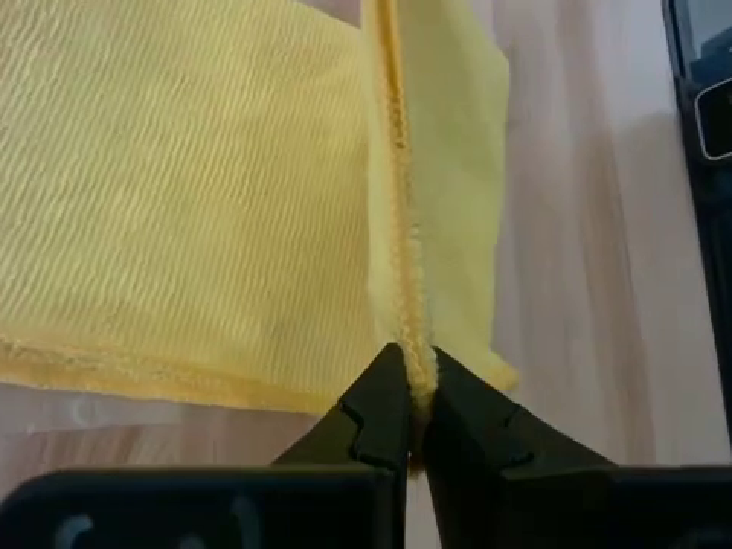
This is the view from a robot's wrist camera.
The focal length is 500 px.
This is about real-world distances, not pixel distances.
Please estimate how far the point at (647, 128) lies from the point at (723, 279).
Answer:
3.8 inches or so.
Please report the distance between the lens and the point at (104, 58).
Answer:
Roughly 5.7 inches from the viewpoint.
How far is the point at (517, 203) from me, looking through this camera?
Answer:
That's 8.6 inches.
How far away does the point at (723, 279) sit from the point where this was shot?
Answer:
The camera is 11.0 inches from the point at (723, 279).
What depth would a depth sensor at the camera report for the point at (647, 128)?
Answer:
The camera is 10.8 inches from the point at (647, 128).
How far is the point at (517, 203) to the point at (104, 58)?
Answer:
They're about 6.5 inches apart.
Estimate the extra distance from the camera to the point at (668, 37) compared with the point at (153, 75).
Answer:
The point at (668, 37) is 5.9 inches farther back.
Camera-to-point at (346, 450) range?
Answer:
Its depth is about 2.4 inches.
